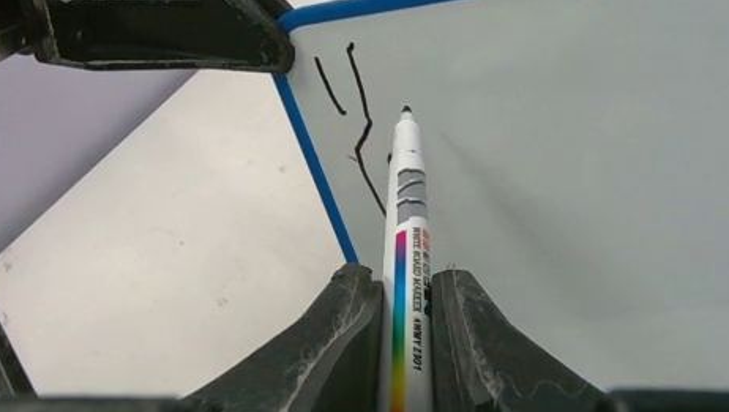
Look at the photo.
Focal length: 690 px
Input: Depth check: which is nearer the camera, the surface at 674,111 or the surface at 215,310?
Output: The surface at 674,111.
Input: Depth check: which is nearer the camera, the surface at 469,242 or the surface at 401,190?
Output: The surface at 401,190.
Input: Depth check: which is nearer the camera, the surface at 322,221 or the surface at 710,153?
Output: The surface at 710,153.
Input: The surface at 617,86: more than 10 centimeters from the lens or not? Yes or no?
Output: Yes.
